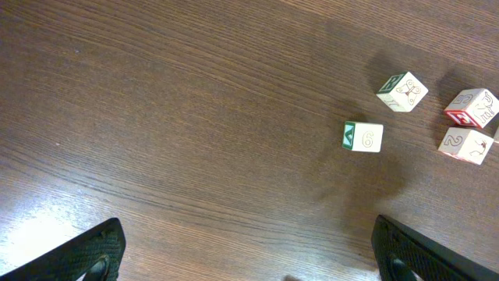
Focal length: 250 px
Q1. Could a parallel gripper set to 2 cm close around the green-faced cube near 402,92?
A1. no

Q2. Tell me the distance between the camera and the pale block near 465,144. Use cm. Number only.
A2. 27.2

